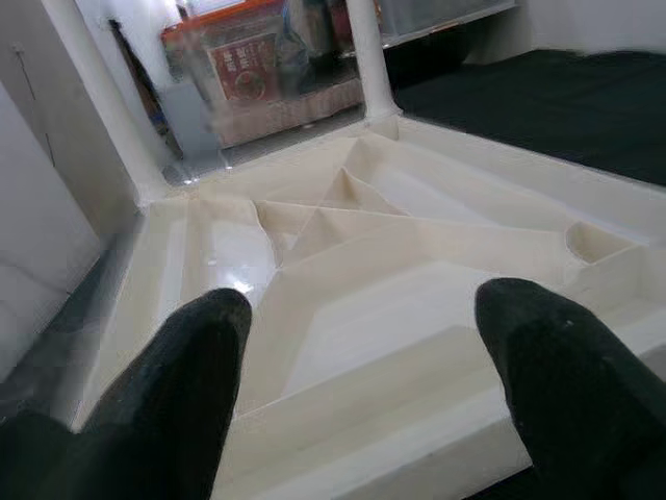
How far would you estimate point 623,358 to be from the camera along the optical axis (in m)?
0.065

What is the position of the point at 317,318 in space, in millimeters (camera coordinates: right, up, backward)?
(-10, -37, -227)

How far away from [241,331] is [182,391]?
2.9 cm

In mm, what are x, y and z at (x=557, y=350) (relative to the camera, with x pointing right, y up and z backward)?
(37, -17, -71)

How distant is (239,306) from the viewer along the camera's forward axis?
0.313 feet

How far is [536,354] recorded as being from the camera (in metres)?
0.076

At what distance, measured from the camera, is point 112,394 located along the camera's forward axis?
6.4 cm

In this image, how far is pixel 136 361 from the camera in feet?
0.231

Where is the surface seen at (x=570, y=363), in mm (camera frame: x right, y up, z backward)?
(38, -18, -68)

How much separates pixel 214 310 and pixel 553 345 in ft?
0.206

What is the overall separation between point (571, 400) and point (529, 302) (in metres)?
0.020

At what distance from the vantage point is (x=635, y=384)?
60mm

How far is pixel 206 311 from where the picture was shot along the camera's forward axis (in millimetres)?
84

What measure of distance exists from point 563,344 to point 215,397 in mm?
61

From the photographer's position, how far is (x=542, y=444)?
0.249 feet

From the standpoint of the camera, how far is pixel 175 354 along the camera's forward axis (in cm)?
6.9

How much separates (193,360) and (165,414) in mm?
11

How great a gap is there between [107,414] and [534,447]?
7.3 centimetres
